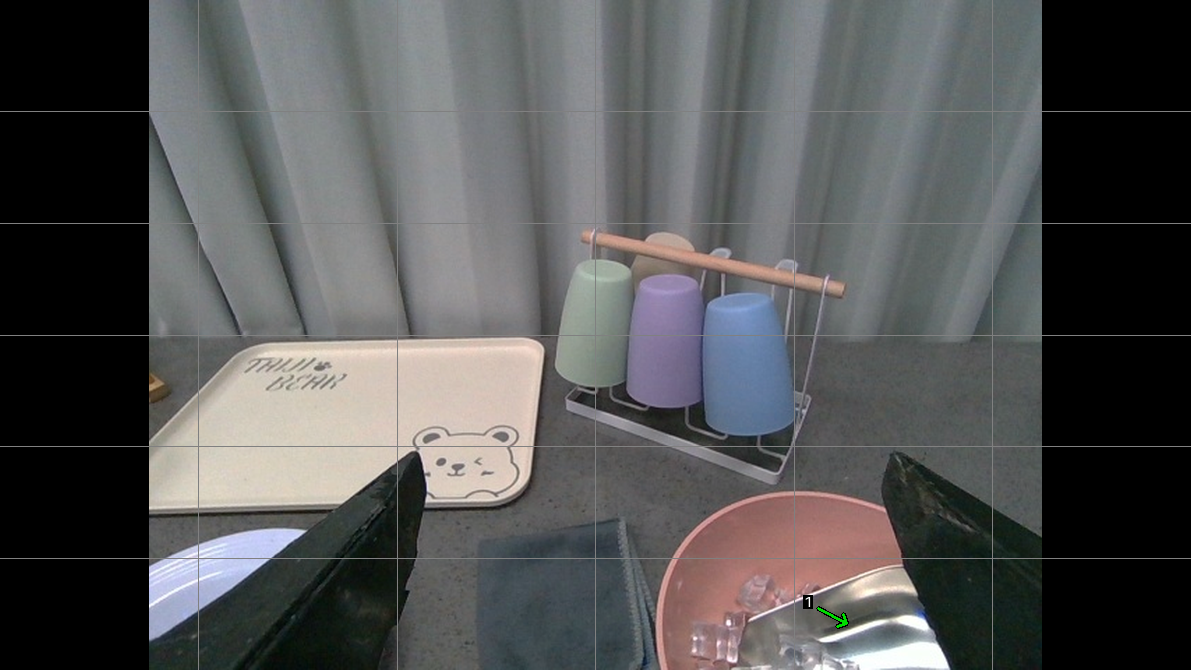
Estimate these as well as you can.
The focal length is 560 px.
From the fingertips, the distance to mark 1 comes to 29.0 cm.
